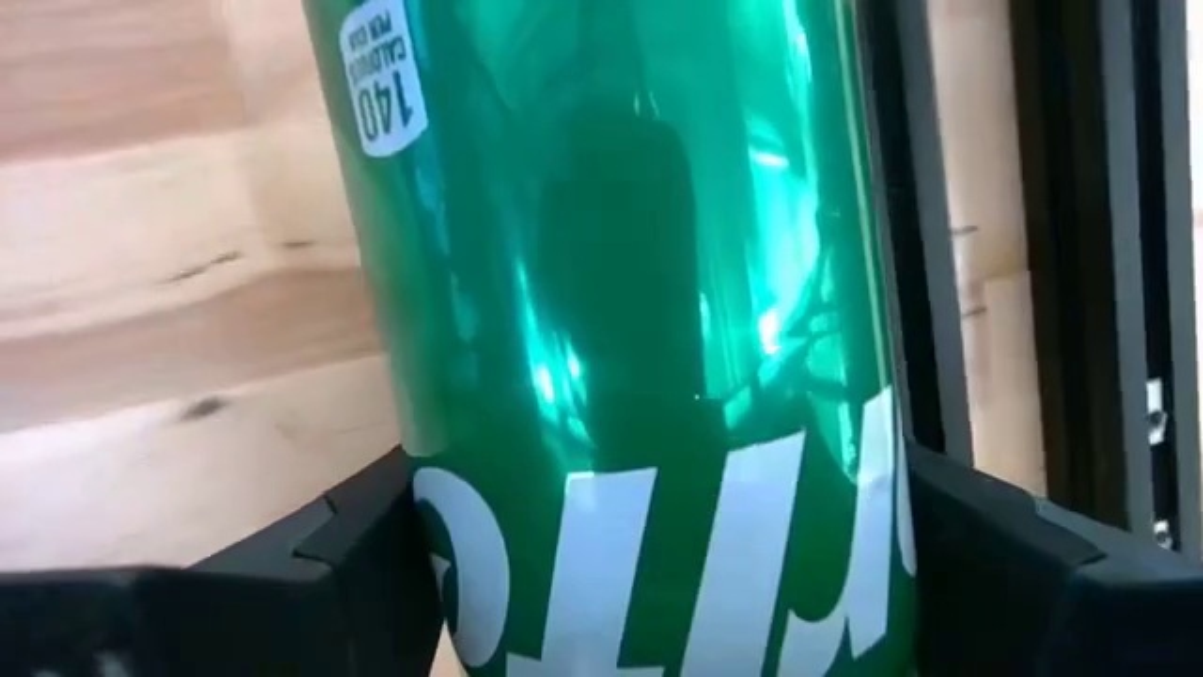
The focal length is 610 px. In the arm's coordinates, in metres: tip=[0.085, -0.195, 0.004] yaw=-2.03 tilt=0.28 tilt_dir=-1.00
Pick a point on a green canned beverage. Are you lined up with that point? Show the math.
Green canned beverage: pixel (640, 320)
Spot straight below the gripper: (671, 442)
Gap right in the image ≈ -0.014 m
Gap up in the image ≈ 0.026 m
Image right, in the arm's axes = (cos(yaw), sin(yaw)) = (cos(-2.03), sin(-2.03)) = (-0.443, -0.896)
Image up, in the arm's axes = (-sin(yaw), cos(yaw)) = (0.896, -0.443)
Move = gap right × image right + gap up × image up = -0.014 × (-0.443, -0.896) + 0.026 × (0.896, -0.443) = (0.029, 0.001) m
Goal = tip + move = (0.085, -0.195) + (0.029, 0.001) = (0.114, -0.194) m
Distance to move = √(0.029² + 0.001²) = 0.029 m
Lined up (within 0.02 m)? 0.029 ≥ 0.02, so no
